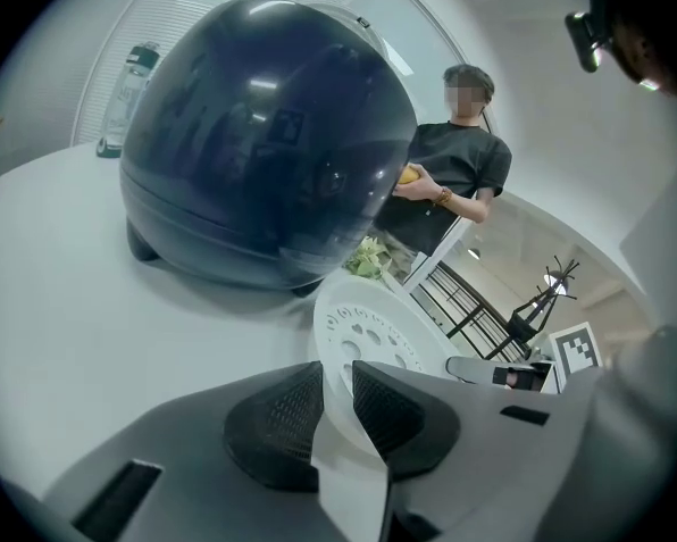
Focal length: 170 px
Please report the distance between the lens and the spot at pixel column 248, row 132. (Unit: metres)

0.066 m

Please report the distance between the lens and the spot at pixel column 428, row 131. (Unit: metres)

0.599 m

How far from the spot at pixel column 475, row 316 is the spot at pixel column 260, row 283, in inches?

86.3 in

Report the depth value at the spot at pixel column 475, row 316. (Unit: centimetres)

157.6 cm

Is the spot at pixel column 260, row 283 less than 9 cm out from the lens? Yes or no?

No

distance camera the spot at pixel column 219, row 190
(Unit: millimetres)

77 mm

